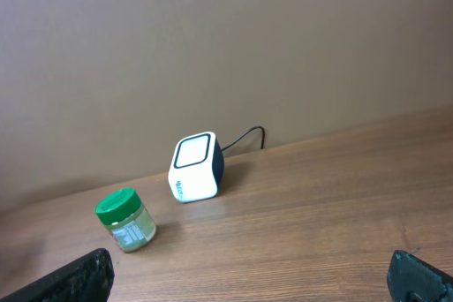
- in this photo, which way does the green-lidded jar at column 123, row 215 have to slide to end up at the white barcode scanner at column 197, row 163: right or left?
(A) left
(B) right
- B
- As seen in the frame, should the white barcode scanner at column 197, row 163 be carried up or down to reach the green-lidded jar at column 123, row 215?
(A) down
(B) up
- A
